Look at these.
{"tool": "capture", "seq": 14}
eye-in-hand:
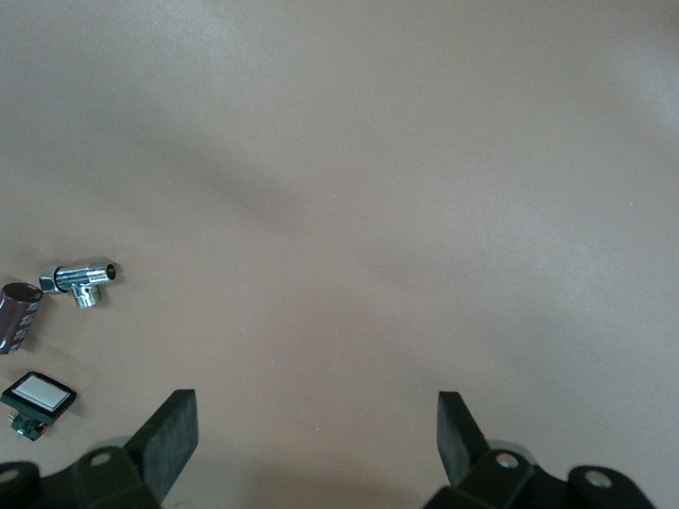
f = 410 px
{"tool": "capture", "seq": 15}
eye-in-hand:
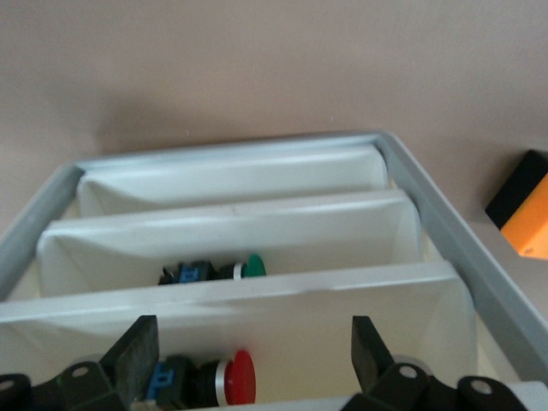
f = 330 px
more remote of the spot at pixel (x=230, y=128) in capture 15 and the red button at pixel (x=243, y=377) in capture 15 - the spot at pixel (x=230, y=128) in capture 15
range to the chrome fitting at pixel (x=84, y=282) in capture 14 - 36 cm
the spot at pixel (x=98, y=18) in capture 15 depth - 23 cm
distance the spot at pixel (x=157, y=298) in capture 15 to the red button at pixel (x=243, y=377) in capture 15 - 8 cm
